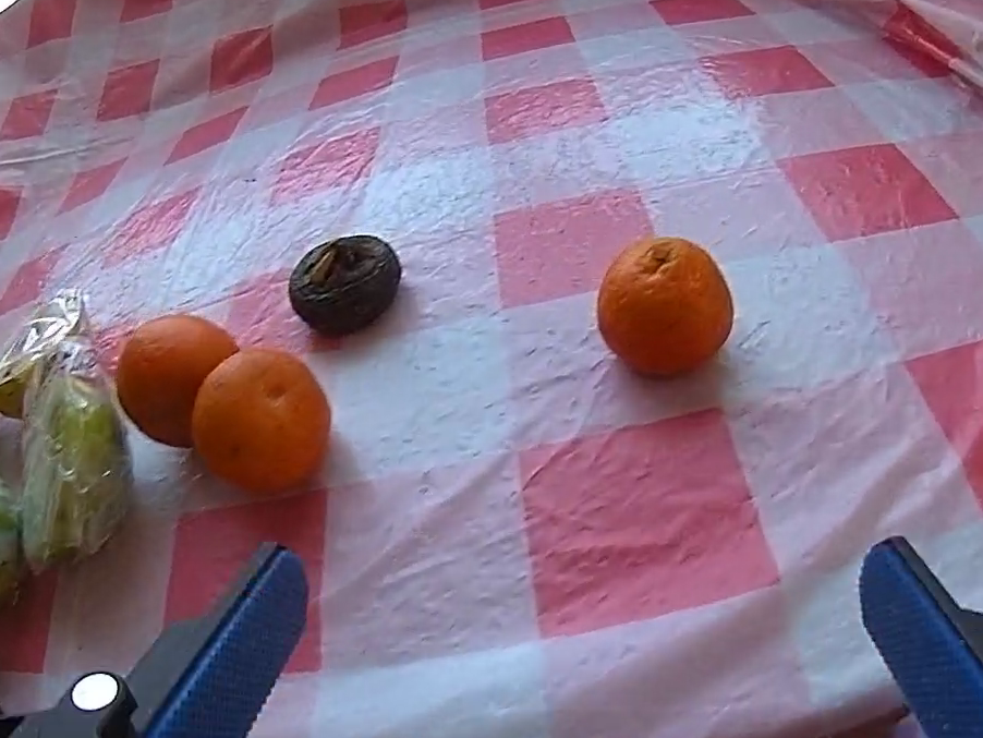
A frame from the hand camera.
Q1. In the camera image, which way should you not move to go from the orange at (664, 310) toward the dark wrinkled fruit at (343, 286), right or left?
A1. right

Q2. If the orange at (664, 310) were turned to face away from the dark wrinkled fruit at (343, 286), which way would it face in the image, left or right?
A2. right

